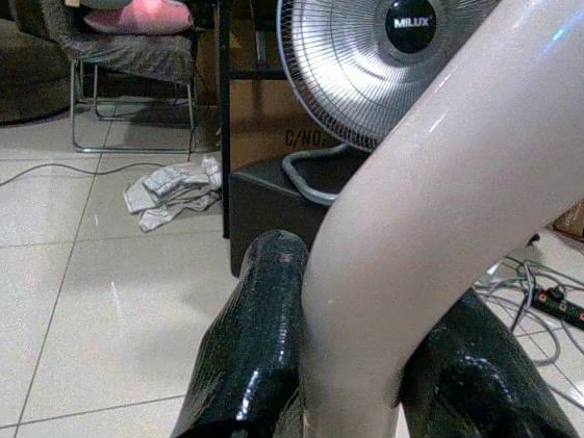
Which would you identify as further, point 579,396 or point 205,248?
point 205,248

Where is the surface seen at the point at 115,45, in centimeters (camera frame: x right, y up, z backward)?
(-56.1, 55.3, -134.6)

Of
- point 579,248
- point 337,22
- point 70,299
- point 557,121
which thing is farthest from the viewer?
point 579,248

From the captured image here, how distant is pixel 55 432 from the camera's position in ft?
2.329

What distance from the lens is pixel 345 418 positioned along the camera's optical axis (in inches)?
2.90

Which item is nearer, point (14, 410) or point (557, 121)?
point (557, 121)

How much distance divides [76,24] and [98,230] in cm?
68.9

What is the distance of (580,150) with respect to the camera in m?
0.064

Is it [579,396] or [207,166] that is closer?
[579,396]

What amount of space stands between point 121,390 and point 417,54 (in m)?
0.795

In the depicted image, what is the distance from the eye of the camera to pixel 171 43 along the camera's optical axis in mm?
1402

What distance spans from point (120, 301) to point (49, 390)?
0.222 meters

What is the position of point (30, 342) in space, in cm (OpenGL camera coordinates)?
(-51.6, -24.5, -84.3)

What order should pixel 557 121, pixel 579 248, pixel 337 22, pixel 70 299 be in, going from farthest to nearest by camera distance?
pixel 579 248
pixel 70 299
pixel 337 22
pixel 557 121

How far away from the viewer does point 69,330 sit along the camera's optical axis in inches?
34.31

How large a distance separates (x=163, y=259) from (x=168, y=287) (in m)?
0.104

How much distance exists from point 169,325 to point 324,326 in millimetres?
898

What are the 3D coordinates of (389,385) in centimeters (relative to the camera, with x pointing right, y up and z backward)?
(1.6, -2.7, -6.8)

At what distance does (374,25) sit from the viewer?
0.679m

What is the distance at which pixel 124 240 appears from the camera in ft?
3.641

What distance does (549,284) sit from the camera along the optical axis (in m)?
1.068

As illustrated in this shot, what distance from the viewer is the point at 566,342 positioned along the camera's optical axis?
2.993 feet

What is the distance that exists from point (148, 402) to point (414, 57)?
0.764m
